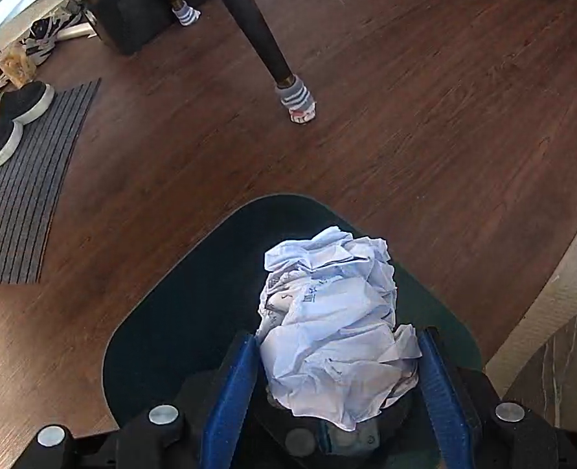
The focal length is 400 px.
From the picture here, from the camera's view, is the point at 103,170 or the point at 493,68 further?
the point at 103,170

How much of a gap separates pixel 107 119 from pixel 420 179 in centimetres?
69.2

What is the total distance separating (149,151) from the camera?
737 mm

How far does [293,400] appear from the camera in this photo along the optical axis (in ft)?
0.343

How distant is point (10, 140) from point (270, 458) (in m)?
0.990

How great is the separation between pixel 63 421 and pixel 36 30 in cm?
124.9

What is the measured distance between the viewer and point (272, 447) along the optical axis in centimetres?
44.1

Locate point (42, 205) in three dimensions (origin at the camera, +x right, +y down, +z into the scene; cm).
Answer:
(-54.7, -6.2, 75.6)

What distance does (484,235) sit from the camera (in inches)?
20.49

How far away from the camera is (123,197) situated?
2.303ft

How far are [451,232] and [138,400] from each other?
1.490 ft

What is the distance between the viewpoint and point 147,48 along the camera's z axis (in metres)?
0.924

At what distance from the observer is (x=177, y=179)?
68.8cm

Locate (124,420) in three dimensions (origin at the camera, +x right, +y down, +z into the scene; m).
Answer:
(-0.120, 0.131, 0.245)

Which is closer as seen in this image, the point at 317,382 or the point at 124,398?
the point at 317,382

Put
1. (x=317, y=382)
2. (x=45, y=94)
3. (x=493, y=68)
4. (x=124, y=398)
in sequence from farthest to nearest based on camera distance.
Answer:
(x=45, y=94) → (x=493, y=68) → (x=124, y=398) → (x=317, y=382)

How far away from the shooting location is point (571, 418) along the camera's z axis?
28.4 cm
